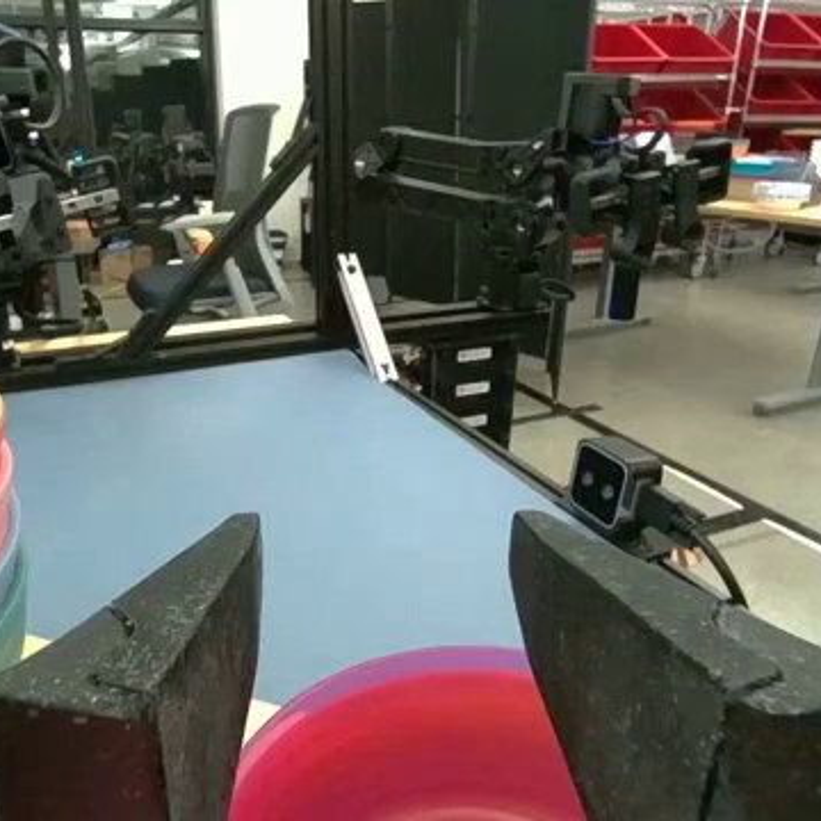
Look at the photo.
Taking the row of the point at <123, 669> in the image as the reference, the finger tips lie above it.
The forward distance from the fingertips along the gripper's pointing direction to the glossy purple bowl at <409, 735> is 5 cm.
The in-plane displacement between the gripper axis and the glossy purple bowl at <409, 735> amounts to 1 cm right and 8 cm down.
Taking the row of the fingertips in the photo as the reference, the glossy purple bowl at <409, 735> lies below it.
